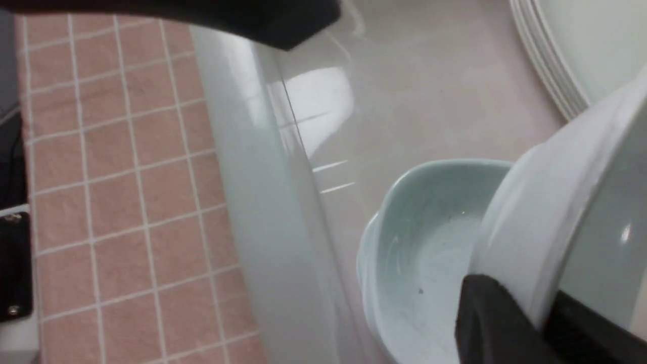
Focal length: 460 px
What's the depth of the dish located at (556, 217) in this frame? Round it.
10 centimeters

